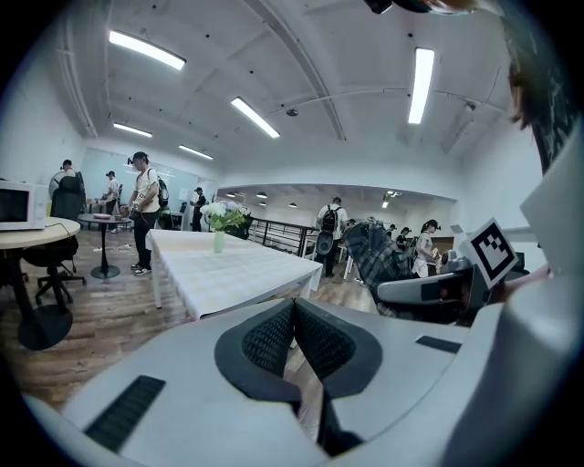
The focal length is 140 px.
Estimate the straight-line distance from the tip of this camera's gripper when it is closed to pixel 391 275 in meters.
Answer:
0.154

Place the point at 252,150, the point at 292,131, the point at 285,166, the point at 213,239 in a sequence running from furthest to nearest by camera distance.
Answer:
the point at 252,150, the point at 285,166, the point at 292,131, the point at 213,239

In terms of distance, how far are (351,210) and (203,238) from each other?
20.475 feet

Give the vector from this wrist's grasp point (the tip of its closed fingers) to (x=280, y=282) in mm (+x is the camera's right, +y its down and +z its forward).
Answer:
(-58, 169, 496)

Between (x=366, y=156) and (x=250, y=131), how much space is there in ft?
13.242

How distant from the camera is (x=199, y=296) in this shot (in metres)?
0.353

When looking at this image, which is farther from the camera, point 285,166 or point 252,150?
point 252,150

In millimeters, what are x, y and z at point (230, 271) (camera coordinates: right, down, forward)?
(-284, 177, 599)

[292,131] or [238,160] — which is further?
[238,160]

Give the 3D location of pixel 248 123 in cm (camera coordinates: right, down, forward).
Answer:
(-144.0, -369.9, 380.7)

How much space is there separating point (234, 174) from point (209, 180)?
53.64 inches

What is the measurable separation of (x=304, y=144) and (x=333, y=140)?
3.306ft

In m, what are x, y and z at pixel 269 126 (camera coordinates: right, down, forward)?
(-0.488, -2.392, 2.604)

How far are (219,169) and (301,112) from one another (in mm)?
5293

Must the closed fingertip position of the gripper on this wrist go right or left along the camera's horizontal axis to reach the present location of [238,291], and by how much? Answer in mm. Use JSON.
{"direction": "left", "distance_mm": 195}

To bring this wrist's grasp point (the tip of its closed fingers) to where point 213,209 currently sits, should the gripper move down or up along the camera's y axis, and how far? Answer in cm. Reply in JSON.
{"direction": "up", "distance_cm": 19.5}

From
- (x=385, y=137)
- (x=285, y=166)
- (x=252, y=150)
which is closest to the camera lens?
(x=385, y=137)

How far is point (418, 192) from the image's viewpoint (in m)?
2.626

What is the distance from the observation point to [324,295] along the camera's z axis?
86.77 inches

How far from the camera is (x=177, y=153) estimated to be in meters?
4.600

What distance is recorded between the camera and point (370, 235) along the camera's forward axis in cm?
20.6

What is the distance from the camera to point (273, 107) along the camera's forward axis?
114.93 inches

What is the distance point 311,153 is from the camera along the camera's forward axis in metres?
4.118

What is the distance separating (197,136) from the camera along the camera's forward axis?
4.479 metres

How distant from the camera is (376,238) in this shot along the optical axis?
0.202 metres

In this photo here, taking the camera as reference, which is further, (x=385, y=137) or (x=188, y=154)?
(x=188, y=154)

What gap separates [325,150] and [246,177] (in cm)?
357.3
